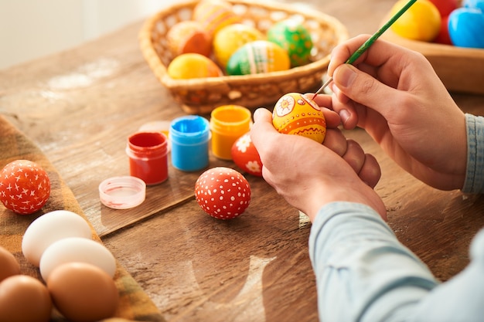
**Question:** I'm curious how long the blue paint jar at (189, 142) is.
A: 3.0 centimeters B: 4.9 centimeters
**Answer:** B

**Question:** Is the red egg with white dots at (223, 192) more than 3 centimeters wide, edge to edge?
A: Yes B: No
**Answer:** A

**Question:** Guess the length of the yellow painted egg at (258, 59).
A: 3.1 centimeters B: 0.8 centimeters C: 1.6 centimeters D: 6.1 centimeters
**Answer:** D

